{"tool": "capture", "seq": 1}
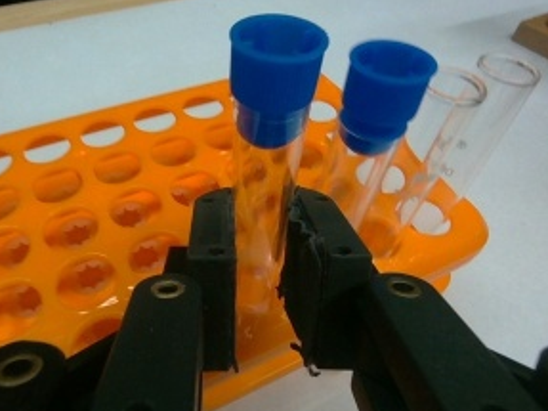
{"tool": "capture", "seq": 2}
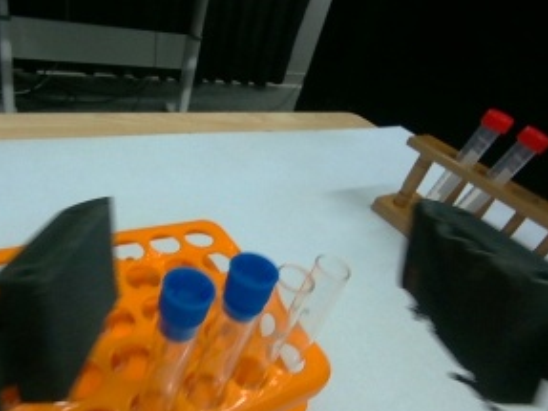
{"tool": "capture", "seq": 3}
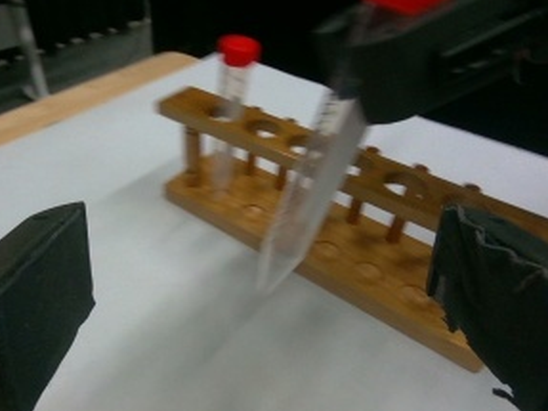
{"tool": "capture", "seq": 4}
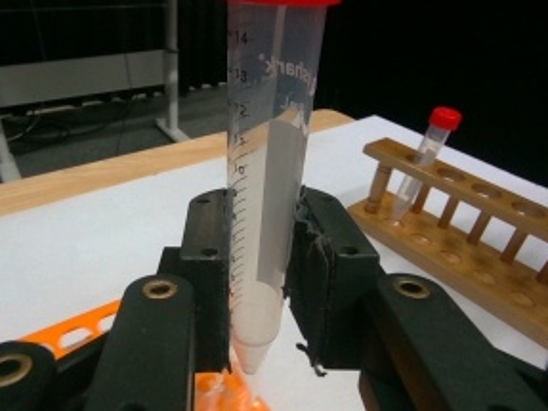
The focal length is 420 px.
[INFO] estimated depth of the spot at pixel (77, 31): 69 inches
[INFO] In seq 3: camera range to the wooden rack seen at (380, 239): 12 inches
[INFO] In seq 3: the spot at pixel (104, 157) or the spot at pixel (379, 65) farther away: the spot at pixel (104, 157)
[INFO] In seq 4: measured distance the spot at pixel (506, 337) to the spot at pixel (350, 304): 12 inches
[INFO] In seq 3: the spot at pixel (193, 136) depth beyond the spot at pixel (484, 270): 8 inches
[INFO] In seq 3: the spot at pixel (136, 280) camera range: 10 inches
